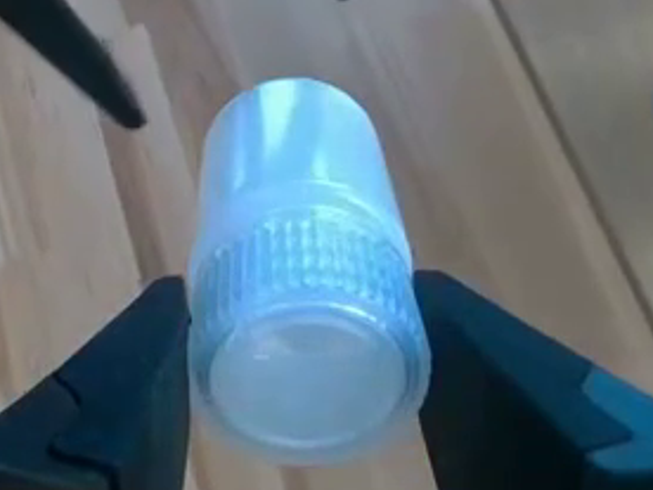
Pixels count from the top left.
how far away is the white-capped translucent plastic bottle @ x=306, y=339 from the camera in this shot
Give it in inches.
~3.5 in.
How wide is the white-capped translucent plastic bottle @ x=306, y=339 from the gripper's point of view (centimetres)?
~2.9 cm.
